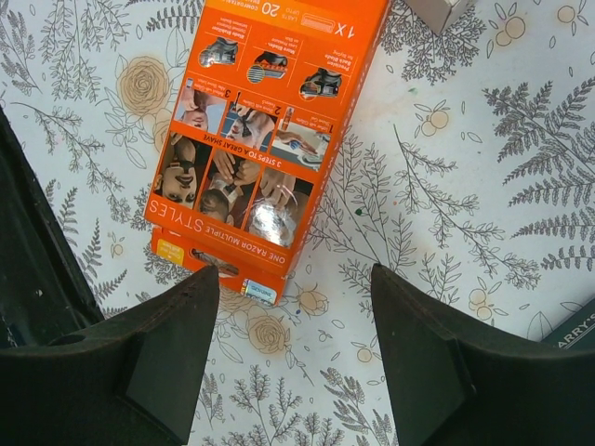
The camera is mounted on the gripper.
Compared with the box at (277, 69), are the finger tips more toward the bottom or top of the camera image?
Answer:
The finger tips are closer to the bottom edge than the box at (277, 69).
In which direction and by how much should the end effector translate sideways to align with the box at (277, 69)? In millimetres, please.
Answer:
10 mm left, approximately.
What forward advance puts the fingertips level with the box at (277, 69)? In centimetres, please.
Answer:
I'd say 11.4 cm.
